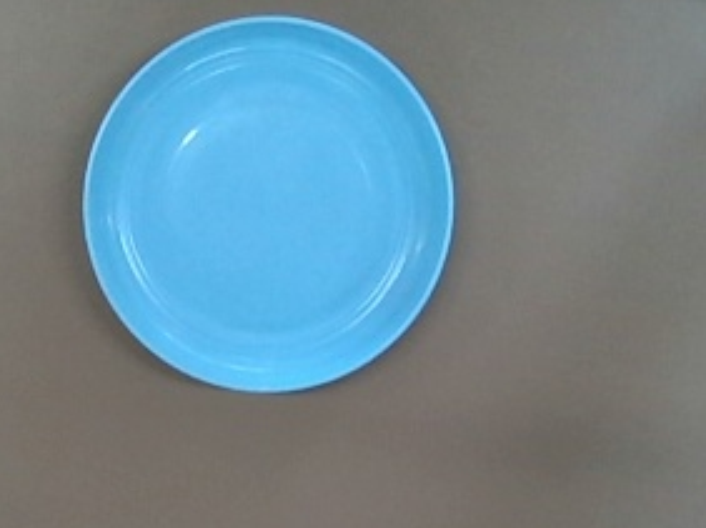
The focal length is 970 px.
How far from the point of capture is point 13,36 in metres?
0.527

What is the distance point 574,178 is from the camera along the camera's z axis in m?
0.570

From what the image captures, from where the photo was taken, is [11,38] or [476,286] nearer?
[11,38]

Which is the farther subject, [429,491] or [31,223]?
[429,491]

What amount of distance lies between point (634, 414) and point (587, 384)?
0.035 m

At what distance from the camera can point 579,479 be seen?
23.09 inches

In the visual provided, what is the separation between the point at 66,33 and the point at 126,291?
0.142 metres

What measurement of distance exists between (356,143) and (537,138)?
100 mm

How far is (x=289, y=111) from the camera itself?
54.5 cm

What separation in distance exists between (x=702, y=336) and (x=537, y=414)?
0.342 feet

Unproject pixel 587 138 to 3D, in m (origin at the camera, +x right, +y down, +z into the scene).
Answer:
(0.128, -0.067, 0.569)

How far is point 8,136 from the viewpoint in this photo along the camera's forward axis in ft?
1.740

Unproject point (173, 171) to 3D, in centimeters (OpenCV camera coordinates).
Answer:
(-9.9, -5.1, 53.9)

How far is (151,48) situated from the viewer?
536mm

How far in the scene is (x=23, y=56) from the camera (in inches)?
20.79

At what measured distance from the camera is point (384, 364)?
1.859 ft

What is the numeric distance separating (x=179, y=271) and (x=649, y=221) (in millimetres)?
267

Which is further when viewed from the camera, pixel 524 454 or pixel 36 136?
pixel 524 454

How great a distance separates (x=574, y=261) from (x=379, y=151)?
129 mm

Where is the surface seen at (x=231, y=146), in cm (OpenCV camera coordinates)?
(-6.8, -6.4, 54.2)

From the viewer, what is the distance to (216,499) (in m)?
0.562
